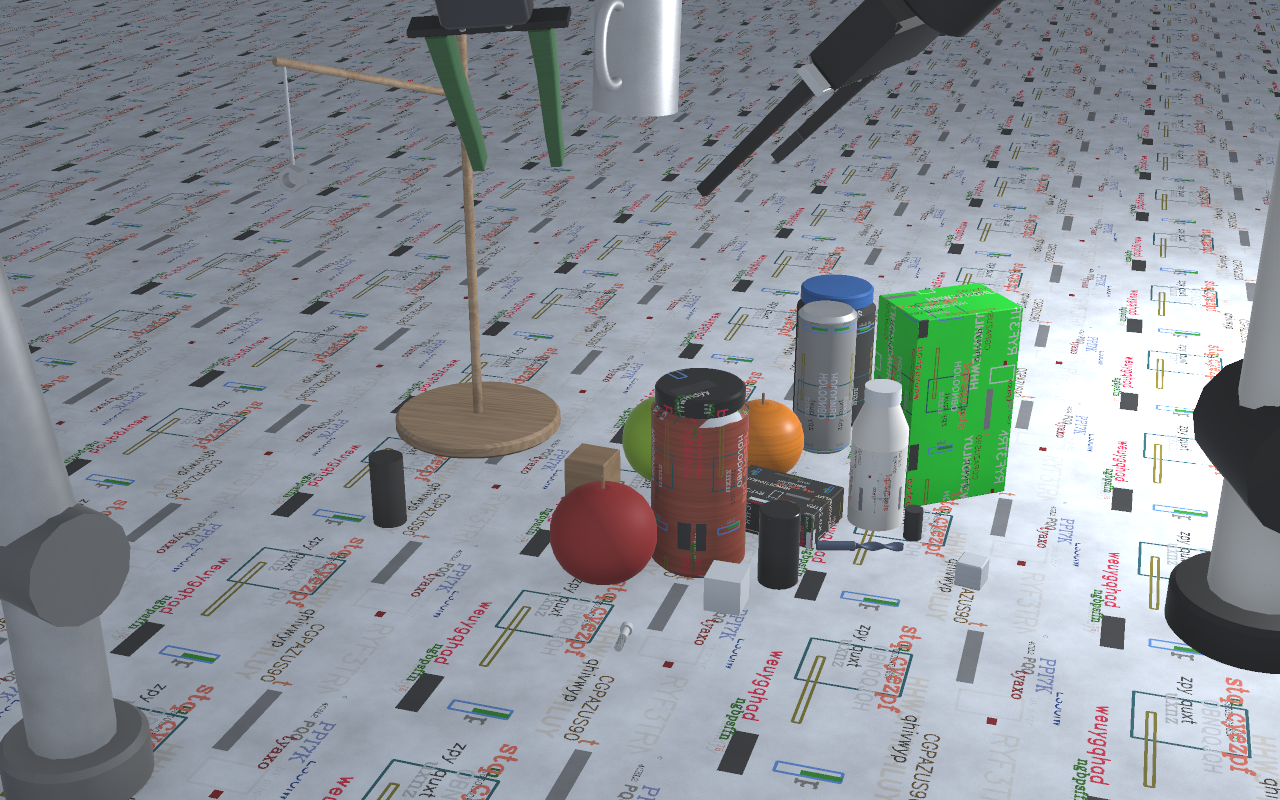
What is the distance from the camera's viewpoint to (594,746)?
3.314ft

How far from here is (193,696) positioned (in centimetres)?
106.3

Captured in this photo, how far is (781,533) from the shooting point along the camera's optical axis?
117.6 cm

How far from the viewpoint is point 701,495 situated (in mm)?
1178

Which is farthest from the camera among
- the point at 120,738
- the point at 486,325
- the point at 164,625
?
the point at 486,325

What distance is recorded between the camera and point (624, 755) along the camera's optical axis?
3.285 ft

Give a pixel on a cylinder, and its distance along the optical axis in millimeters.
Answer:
(779, 544), 1180 millimeters

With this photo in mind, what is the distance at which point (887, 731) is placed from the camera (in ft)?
3.364

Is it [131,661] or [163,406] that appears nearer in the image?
[131,661]

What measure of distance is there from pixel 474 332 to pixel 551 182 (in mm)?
894

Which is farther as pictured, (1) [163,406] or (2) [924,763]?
(1) [163,406]

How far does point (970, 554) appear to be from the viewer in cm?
120.6

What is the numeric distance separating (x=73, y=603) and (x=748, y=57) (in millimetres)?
2511

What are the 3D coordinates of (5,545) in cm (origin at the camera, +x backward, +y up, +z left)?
(-87.9, -8.3, 36.1)

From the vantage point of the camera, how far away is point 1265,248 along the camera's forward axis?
102.9 cm

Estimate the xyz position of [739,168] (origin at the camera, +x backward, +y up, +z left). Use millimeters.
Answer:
(-2371, 356, -153)

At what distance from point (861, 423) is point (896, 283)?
2.109 feet

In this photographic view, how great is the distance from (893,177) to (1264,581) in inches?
51.96
